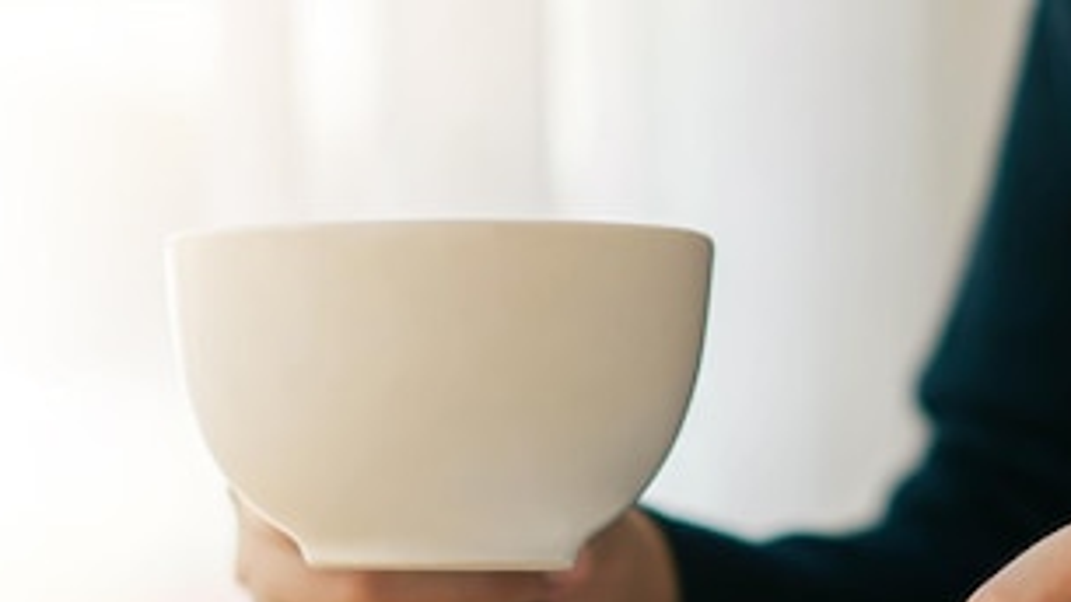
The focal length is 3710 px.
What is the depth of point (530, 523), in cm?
79.8
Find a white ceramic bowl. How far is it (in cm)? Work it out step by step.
Position in the image: (442, 376)
Edges: (190, 383), (694, 376)
Span in pixels = √((694 - 190)² + (383 - 376)²) = 504 px
True span ≈ 10.6 cm
Distance from the camera = focal length × true span / span in pixels = 3710 × 10.6 / 504 = 78.0 cm
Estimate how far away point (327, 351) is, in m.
0.776
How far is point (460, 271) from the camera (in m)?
0.763
